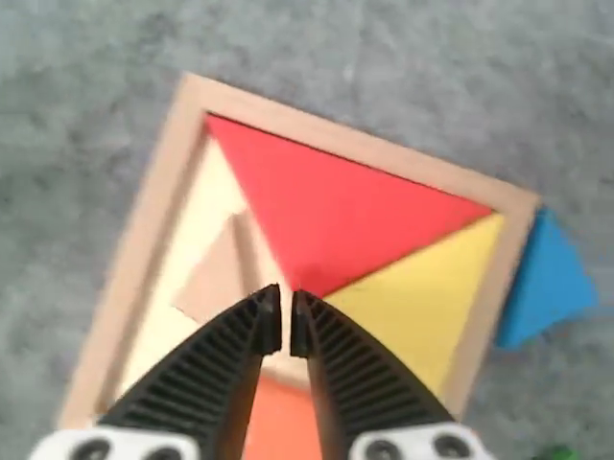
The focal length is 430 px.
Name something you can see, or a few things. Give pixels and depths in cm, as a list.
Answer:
- blue triangle (547,282): 13.9 cm
- square wooden tray (369,154): 14.0 cm
- red triangle (331,216): 13.9 cm

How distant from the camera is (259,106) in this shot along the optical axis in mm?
141

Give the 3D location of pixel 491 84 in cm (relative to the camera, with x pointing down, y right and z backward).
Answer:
(-4.8, 6.5, -15.0)

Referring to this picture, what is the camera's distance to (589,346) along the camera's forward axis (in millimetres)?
148

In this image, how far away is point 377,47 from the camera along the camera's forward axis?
0.492ft

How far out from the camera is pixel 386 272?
0.455ft

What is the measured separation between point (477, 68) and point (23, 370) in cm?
18.5

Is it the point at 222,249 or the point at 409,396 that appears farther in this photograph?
the point at 222,249

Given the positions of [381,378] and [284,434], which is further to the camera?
[284,434]

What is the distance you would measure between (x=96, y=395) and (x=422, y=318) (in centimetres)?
10.6

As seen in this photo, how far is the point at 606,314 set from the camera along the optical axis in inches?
5.85

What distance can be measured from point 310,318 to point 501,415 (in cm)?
8.6

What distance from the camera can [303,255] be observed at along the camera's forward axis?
0.455ft

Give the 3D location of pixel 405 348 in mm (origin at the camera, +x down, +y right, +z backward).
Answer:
(39, 33, -138)

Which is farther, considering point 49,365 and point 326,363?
point 49,365

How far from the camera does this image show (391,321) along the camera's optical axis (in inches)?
5.45

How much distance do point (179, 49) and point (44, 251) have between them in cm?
8.3

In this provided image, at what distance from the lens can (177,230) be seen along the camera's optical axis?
0.143 m
